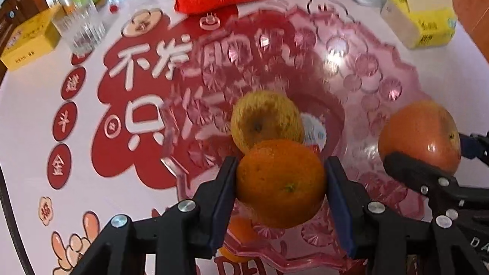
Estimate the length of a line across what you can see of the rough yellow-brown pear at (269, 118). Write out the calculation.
True span ≈ 6.6 cm
Opposite edges: (230, 126), (300, 112)
Apparent span = √((300 - 230)² + (126 - 112)²) = 71 px
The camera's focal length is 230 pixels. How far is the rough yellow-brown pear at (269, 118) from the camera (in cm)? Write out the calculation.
Distance from the camera = focal length × true span / apparent span = 230 × 6.6 / 71 = 21.4 cm
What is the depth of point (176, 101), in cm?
19.4
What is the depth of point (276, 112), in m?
0.20
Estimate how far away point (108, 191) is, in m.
0.20
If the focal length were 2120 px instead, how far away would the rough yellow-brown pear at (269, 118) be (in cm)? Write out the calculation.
Distance from the camera = focal length × true span / apparent span = 2120 × 6.6 / 71 = 197.1 cm
